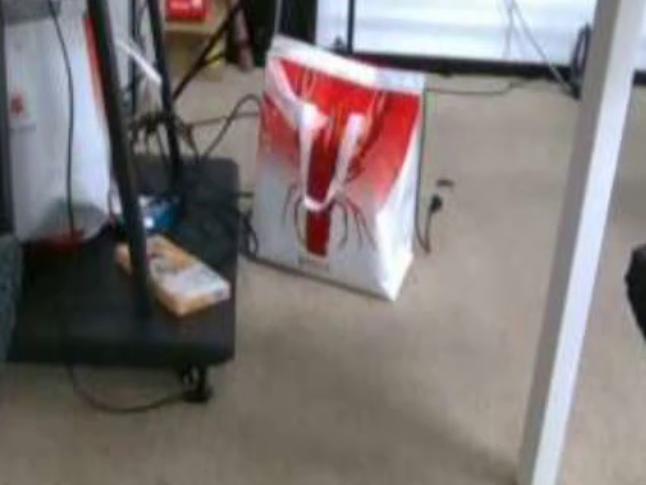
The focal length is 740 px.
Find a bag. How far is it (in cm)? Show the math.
Location: (334, 215)
Endpoints: (258, 162), (417, 177)
Size in the image = √((417 - 258)² + (177 - 162)²) = 160 px
Real size ≈ 28.1 cm
Depth = focal length × real size / size in the image = 740 × 28.1 / 160 = 130.0 cm
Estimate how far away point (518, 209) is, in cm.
172.0
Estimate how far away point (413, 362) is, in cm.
114.0
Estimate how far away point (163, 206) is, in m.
1.311
